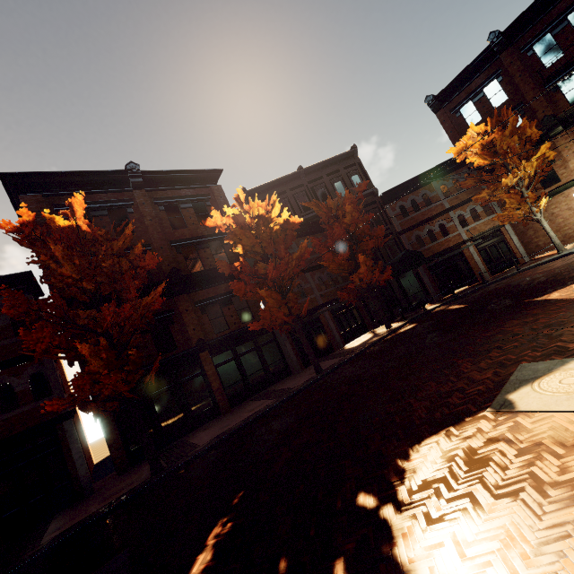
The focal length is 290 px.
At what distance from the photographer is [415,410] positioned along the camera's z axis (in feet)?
21.5

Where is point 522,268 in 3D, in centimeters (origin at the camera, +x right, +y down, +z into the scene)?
(1564, -122, 1906)

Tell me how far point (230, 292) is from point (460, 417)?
14461 millimetres

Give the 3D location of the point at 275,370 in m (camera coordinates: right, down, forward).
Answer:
(-0.70, 5.25, 17.95)

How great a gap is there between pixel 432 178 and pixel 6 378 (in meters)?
28.4

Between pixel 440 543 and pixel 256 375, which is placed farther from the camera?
pixel 256 375

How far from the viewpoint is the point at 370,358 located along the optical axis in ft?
45.0

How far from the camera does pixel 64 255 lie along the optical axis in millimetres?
9586

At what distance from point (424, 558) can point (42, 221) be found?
1850cm

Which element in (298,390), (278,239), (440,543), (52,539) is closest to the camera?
(440,543)

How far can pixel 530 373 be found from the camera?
584cm

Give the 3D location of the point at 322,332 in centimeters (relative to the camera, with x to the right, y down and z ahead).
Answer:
(250, 320, 2025)

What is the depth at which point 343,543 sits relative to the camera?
378 centimetres

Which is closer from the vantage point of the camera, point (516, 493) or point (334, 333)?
point (516, 493)

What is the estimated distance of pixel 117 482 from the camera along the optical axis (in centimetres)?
1143

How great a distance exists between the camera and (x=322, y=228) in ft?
76.5

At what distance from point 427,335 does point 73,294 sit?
1454cm

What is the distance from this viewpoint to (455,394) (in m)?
6.45

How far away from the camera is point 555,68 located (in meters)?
17.6

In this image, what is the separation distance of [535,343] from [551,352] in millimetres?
887

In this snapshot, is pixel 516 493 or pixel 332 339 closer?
pixel 516 493

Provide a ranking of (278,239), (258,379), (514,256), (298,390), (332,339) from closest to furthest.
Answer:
(298,390) → (278,239) → (258,379) → (332,339) → (514,256)

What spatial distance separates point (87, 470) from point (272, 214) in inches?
534
